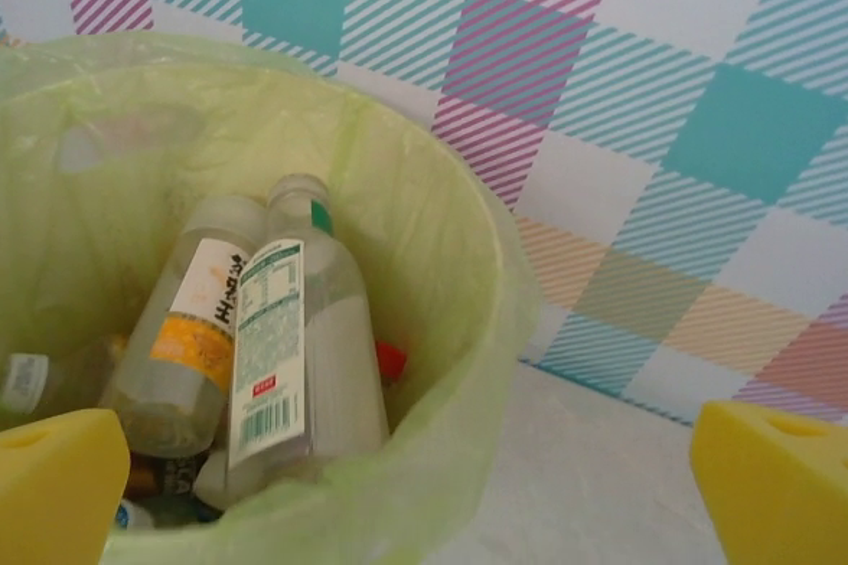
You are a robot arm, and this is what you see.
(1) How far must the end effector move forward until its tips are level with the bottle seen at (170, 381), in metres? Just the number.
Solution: 0.143
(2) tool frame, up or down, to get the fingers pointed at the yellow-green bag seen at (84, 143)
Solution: down
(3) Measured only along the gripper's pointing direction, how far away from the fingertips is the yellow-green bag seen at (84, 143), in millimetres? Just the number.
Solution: 230
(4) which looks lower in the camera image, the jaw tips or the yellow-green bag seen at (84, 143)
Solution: the jaw tips
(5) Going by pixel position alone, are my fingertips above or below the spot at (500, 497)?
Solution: above
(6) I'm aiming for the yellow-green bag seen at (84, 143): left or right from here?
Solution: left
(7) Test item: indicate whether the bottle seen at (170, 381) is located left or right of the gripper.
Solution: left
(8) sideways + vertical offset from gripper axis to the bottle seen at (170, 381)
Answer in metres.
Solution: left: 0.112, down: 0.118
